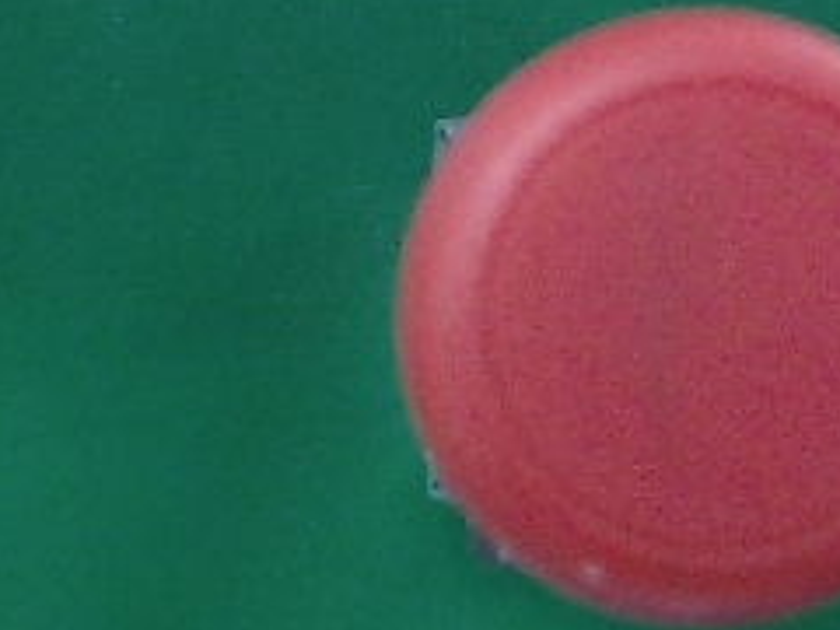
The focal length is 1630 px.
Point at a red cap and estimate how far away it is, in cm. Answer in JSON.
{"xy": [705, 309], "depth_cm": 14.4}
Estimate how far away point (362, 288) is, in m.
0.165
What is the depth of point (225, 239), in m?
0.164
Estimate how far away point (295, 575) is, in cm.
16.5
